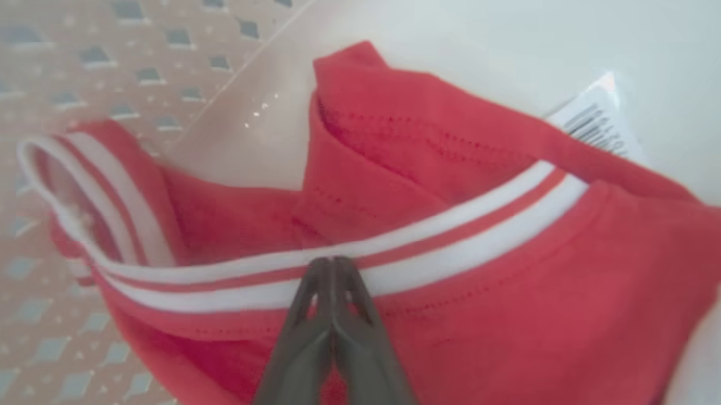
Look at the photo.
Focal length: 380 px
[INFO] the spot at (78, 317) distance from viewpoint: 13.8cm
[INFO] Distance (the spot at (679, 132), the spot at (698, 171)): 1.7cm
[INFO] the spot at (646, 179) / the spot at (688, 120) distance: 2.9cm
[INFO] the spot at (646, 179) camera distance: 14.5cm
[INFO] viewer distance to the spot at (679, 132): 15.1cm
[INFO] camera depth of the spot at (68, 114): 12.6cm
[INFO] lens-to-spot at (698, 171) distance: 15.1cm
